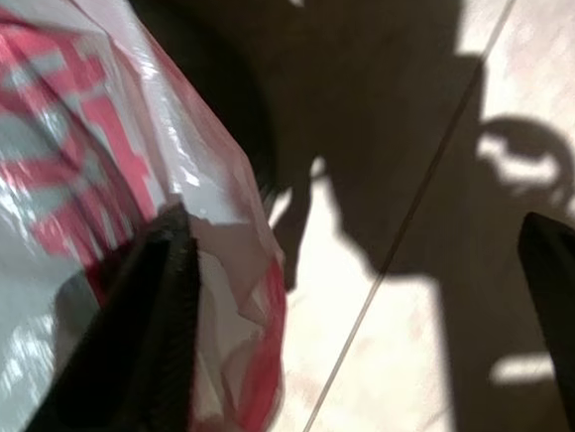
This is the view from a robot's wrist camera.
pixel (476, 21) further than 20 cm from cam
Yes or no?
Yes.

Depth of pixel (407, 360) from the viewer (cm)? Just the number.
40.3

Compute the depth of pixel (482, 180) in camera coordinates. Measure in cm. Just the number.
36.8

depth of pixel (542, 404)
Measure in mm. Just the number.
397

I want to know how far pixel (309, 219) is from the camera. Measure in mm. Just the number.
389

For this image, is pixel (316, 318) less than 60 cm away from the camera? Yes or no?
Yes.

